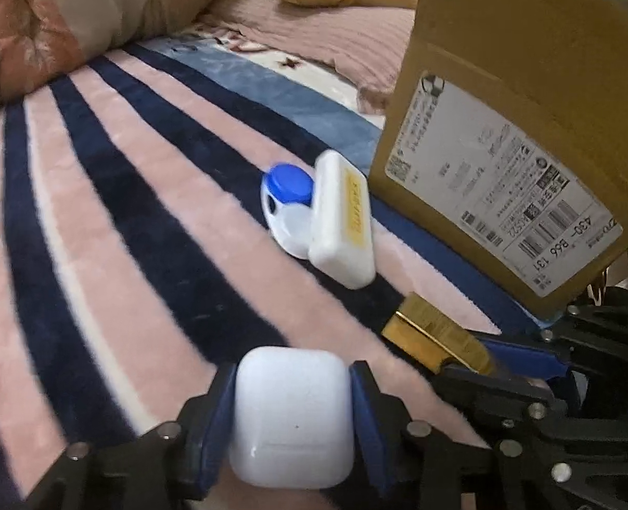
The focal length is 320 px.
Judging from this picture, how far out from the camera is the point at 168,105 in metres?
0.244

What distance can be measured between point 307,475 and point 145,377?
7.4cm

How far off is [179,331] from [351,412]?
7.8 centimetres

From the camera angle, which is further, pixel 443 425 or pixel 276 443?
pixel 443 425

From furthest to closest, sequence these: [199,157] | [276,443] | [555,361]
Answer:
[199,157]
[555,361]
[276,443]

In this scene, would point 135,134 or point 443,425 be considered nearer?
point 443,425

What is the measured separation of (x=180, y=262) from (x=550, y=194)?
0.615ft

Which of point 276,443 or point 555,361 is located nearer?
point 276,443

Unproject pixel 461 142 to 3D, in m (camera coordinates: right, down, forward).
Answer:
(0.075, -0.059, 0.144)

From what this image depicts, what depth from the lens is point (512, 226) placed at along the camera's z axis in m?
0.152

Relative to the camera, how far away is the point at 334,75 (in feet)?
1.071

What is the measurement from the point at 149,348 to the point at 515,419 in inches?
5.93

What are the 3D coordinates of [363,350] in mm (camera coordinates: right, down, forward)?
(23, 42, 138)

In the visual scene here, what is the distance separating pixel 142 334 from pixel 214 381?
4.6cm

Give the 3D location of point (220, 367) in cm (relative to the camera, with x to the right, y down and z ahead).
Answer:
(-3.4, 4.1, 10.8)

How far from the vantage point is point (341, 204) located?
159mm

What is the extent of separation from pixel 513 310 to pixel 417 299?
8.8 centimetres

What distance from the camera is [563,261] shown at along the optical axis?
13.9 cm

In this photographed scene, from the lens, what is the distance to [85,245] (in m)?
0.139

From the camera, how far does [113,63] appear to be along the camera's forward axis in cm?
32.3

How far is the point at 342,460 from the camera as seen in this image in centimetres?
9.1

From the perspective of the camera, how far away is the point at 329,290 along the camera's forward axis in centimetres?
15.4

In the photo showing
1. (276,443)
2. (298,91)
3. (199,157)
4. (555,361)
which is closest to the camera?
(276,443)
